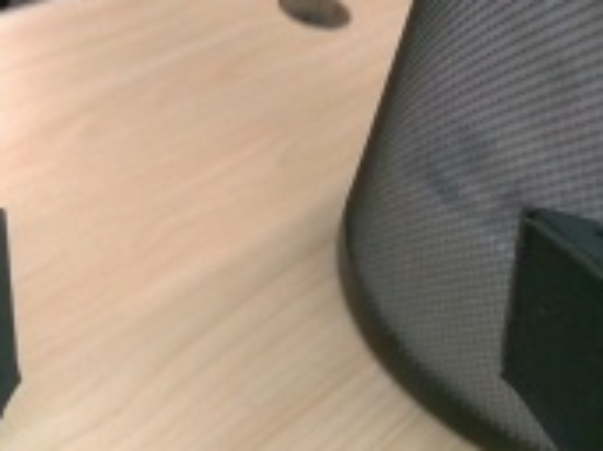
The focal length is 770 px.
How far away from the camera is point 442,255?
0.901 feet

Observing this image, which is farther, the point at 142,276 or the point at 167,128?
the point at 167,128

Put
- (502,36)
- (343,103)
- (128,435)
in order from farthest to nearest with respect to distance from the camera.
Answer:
1. (343,103)
2. (128,435)
3. (502,36)

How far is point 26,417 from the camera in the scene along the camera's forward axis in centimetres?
25.3

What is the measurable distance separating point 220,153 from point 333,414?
0.15 meters

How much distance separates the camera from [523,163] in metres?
0.24

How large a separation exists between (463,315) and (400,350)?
0.128 feet

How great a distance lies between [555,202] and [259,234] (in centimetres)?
14.5

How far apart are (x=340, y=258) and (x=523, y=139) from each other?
12.5cm

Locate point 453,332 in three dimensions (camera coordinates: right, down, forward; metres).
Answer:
(0.052, 0.038, 0.282)

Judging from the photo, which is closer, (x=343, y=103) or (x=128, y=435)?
(x=128, y=435)

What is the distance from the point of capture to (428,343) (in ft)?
0.96

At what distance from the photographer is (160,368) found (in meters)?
0.28

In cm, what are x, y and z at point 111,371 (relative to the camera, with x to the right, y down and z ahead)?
(-7.0, 5.4, 27.5)

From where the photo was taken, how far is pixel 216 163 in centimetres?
37.5

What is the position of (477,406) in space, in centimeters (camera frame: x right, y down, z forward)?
(6.2, 6.6, 29.1)

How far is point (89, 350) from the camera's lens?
0.915 ft

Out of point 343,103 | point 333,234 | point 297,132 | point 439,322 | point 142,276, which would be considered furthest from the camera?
point 343,103

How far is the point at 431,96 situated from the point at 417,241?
2.09 inches

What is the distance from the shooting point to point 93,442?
25.4 cm

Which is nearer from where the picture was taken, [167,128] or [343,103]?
[167,128]

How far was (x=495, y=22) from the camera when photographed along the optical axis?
226 mm

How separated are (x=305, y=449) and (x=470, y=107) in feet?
0.43
